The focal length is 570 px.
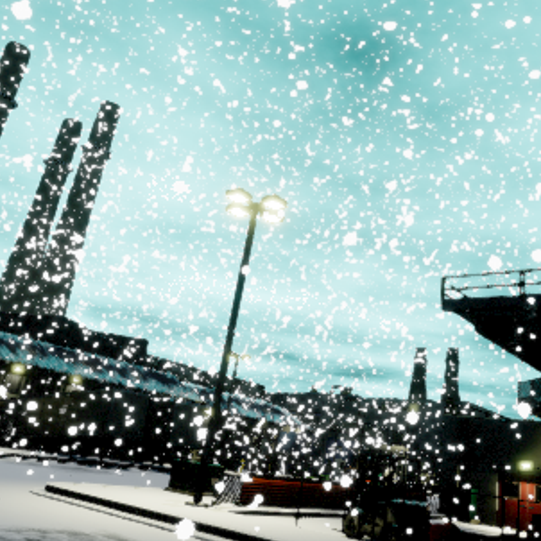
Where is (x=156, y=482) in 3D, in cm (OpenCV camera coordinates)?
(-529, 1038, 2980)

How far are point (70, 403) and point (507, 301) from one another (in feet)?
99.6

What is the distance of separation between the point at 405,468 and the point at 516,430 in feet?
159

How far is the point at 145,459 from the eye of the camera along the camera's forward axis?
56.7 metres

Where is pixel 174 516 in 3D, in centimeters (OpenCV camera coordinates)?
(-217, 594, 1467)

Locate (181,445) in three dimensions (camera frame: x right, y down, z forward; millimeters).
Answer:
(-5556, 11650, 40338)

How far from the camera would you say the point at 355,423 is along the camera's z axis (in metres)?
79.7

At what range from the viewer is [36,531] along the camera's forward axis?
39.6ft

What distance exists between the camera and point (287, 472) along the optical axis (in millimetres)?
70675

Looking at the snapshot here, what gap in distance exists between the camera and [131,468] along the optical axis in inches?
1539

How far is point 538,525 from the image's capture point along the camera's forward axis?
19327 millimetres

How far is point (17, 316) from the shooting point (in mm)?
49134

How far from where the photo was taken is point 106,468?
120 feet

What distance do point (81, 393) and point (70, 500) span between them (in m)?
23.2

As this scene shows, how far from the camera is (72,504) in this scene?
1689cm
